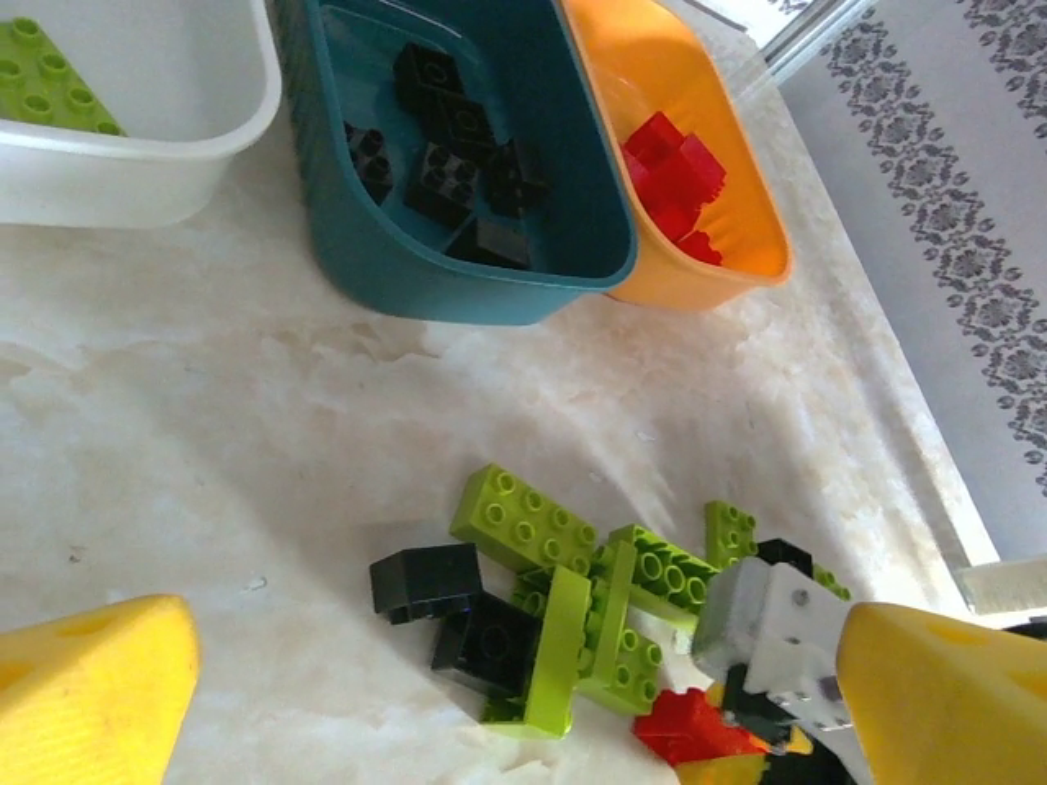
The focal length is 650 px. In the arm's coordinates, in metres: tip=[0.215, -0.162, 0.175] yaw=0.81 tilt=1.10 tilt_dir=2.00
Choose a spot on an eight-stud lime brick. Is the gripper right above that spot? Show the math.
Eight-stud lime brick: pixel (514, 524)
Where the gripper would land: (226, 702)
Offset right in the image ≈ 0.098 m
Offset up in the image ≈ 0.074 m
Image right, in the arm's axes = (cos(yaw), sin(yaw)) = (cos(0.81), sin(0.81)) = (0.689, 0.724)
Image up, in the arm's axes = (-sin(yaw), cos(yaw)) = (-0.724, 0.689)
Move = offset right · image right + offset up · image up = 0.098 · (0.689, 0.724) + 0.074 · (-0.724, 0.689) = (0.014, 0.122) m
Goal = tip + move = (0.215, -0.162) + (0.014, 0.122) = (0.229, -0.040) m
Distance to move = √(0.014² + 0.122²) = 0.123 m
Lined up (within 0.02 m)? 0.123 ≥ 0.02, so no
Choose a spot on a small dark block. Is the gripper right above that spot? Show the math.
Small dark block: pixel (488, 641)
Where the gripper would land: (226, 702)
Offset right in the image ≈ 0.088 m
Offset up in the image ≈ 0.025 m
Image right, in the arm's axes = (cos(yaw), sin(yaw)) = (cos(0.81), sin(0.81)) = (0.689, 0.724)
Image up, in the arm's axes = (-sin(yaw), cos(yaw)) = (-0.724, 0.689)
Move = offset right · image right + offset up · image up = 0.088 · (0.689, 0.724) + 0.025 · (-0.724, 0.689) = (0.043, 0.081) m
Goal = tip + move = (0.215, -0.162) + (0.043, 0.081) = (0.258, -0.081) m
Distance to move = √(0.043² + 0.081²) = 0.092 m
Lined up (within 0.02 m)? 0.092 ≥ 0.02, so no
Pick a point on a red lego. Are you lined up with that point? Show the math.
Red lego: pixel (684, 731)
Where the gripper would land: (226, 702)
Offset right in the image ≈ 0.182 m
Offset up in the image ≈ -0.004 m
Image right, in the arm's axes = (cos(yaw), sin(yaw)) = (cos(0.81), sin(0.81)) = (0.689, 0.724)
Image up, in the arm's axes = (-sin(yaw), cos(yaw)) = (-0.724, 0.689)
Move = offset right · image right + offset up · image up = 0.182 · (0.689, 0.724) + (-0.004) · (-0.724, 0.689) = (0.128, 0.129) m
Goal = tip + move = (0.215, -0.162) + (0.128, 0.129) = (0.343, -0.033) m
Distance to move = √(0.128² + 0.129²) = 0.182 m
Lined up (within 0.02 m)? 0.182 ≥ 0.02, so no
